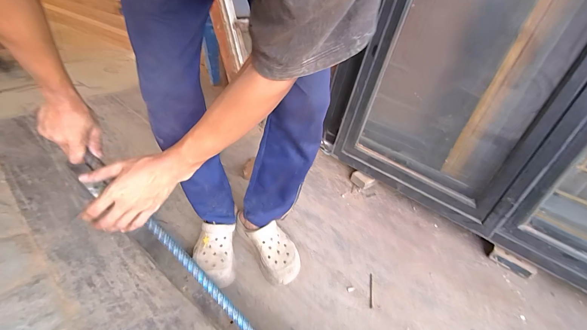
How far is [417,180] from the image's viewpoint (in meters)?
0.942

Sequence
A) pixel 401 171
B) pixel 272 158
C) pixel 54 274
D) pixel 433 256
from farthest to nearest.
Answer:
pixel 401 171 → pixel 433 256 → pixel 54 274 → pixel 272 158

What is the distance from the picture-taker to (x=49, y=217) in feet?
2.728

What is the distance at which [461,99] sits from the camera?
37.37 inches

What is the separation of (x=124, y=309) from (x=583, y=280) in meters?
1.232

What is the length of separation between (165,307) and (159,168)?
0.453m

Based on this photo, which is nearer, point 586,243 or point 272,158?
point 272,158

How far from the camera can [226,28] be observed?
1163mm

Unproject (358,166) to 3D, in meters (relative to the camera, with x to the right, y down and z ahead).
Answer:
(0.264, 0.007, 1.058)

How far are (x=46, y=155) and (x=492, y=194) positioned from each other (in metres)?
1.688

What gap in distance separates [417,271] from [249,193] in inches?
22.46

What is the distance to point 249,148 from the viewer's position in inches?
45.70

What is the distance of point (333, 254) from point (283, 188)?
0.313 meters

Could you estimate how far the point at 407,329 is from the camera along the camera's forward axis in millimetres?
658

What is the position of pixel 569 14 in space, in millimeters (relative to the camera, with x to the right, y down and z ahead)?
(753, -410, 708)

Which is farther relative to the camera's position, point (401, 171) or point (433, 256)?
point (401, 171)

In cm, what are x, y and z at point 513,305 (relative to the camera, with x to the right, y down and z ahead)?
(62.1, 39.7, 73.2)

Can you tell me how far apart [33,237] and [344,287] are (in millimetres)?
927

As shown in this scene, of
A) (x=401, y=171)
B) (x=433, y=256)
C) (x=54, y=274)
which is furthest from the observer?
(x=401, y=171)

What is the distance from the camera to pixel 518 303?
739 millimetres

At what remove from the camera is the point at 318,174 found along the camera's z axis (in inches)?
43.30

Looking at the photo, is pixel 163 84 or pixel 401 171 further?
pixel 401 171

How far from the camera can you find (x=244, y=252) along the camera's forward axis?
0.789m
